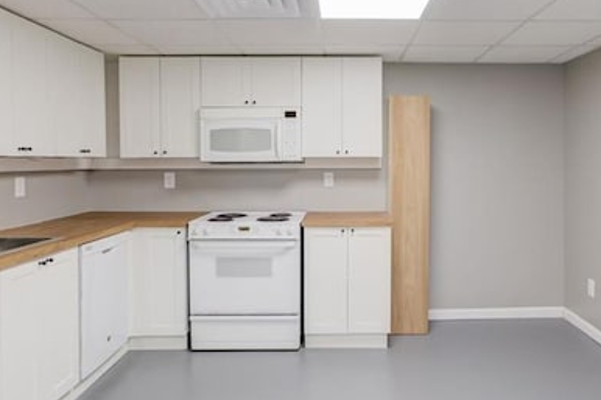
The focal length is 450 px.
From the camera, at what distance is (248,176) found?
13.4 feet

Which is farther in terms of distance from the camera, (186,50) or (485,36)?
(186,50)

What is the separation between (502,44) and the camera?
314cm

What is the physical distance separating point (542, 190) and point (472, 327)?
1395 mm

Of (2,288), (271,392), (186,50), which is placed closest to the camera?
(2,288)

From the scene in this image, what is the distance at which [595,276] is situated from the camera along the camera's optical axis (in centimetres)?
348

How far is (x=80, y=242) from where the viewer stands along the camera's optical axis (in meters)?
2.86

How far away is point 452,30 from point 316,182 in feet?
5.81

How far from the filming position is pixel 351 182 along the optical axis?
159 inches

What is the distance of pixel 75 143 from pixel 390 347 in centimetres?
282

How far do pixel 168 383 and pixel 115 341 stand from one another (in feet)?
1.88

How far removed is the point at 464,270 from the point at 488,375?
1210 millimetres

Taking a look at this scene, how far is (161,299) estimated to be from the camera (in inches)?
140

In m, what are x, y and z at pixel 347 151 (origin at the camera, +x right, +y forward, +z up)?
(0.41, 3.71, 0.41)

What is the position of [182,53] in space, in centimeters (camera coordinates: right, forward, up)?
(-94, 365, 120)

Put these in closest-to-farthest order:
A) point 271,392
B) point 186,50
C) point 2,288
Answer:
1. point 2,288
2. point 271,392
3. point 186,50

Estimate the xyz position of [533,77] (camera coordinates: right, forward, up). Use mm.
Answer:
(2127, 3873, 1123)

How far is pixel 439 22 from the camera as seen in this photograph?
2667mm

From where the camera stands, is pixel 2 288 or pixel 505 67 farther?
pixel 505 67

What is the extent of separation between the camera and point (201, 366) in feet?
10.7

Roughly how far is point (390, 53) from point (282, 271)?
1926mm

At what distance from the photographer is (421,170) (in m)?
3.71
